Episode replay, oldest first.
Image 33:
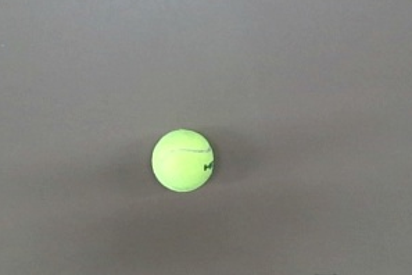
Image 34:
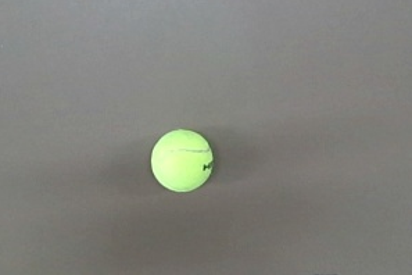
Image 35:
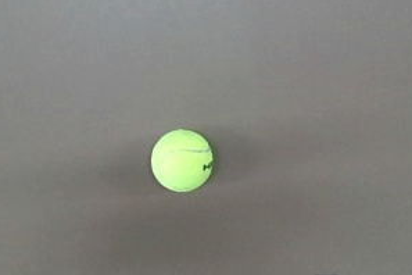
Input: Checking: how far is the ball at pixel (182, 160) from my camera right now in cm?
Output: 55.3
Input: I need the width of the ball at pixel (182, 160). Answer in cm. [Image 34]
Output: 6.5
